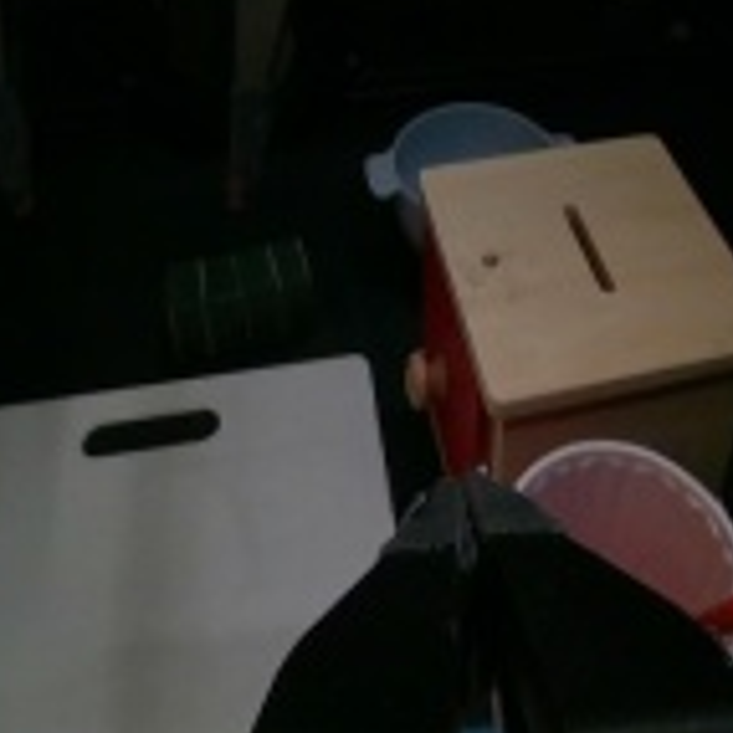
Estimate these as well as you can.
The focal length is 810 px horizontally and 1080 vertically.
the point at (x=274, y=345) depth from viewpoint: 53 cm
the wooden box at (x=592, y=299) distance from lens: 38 cm
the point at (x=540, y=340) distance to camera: 37 cm
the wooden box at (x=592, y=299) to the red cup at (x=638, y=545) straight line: 9 cm
